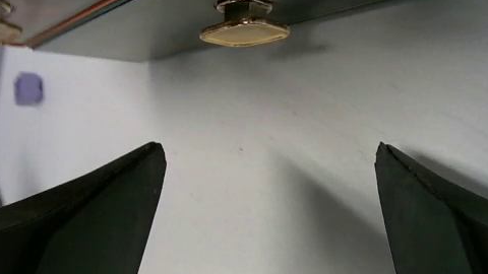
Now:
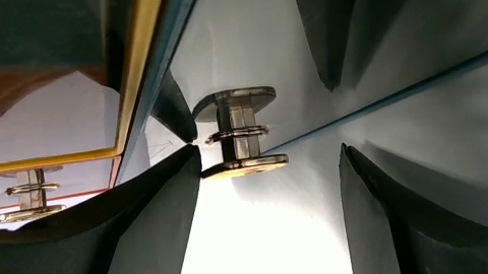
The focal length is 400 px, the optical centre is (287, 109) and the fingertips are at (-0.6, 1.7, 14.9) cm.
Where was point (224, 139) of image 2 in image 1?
[231, 5]
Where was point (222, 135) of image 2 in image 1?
[232, 0]
